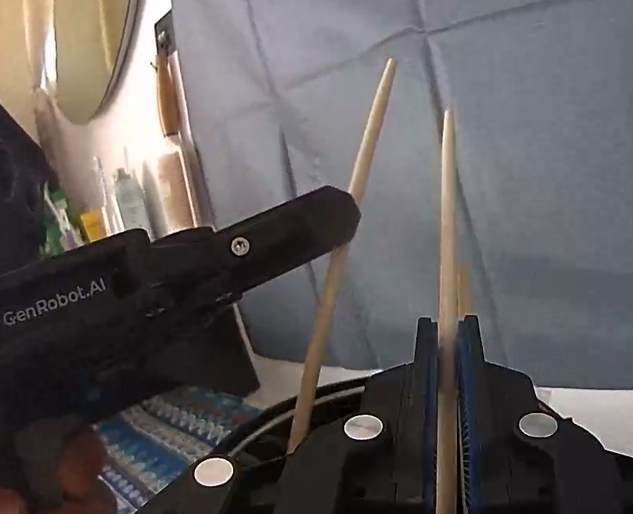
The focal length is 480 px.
Q1. What distance separates the spot at pixel (35, 217) from the camera in inches?
A1. Maybe 7.0 inches.

Q2. What depth does the camera see the spot at pixel (344, 317) at in inches?
A2. Its depth is about 20.1 inches.

Q3. Looking at this photo, would you say the spot at pixel (113, 169) is nearer to the camera than the spot at pixel (401, 261)? Yes or no?
A3. no

